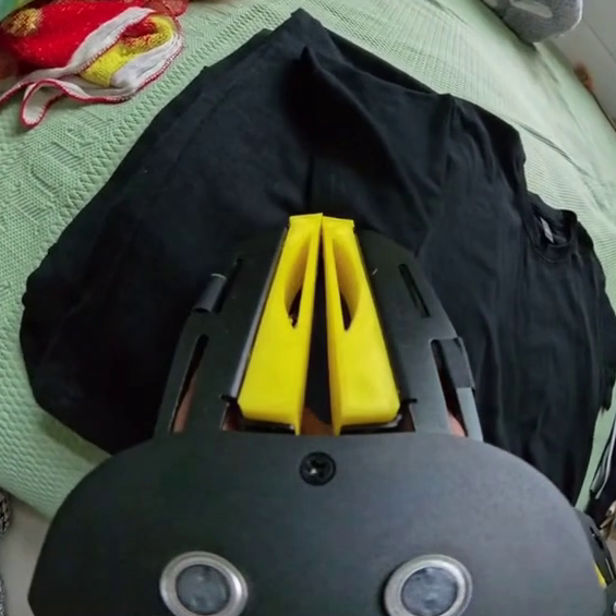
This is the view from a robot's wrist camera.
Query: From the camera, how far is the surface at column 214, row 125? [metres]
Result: 0.176 metres.
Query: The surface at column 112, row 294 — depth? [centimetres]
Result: It's roughly 15.6 centimetres from the lens.
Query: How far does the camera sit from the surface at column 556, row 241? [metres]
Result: Depth: 0.400 metres.
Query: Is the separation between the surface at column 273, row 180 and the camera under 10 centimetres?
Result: Nope
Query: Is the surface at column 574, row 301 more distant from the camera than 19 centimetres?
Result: Yep
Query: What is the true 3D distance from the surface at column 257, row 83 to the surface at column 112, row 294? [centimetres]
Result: That's roughly 19.4 centimetres.
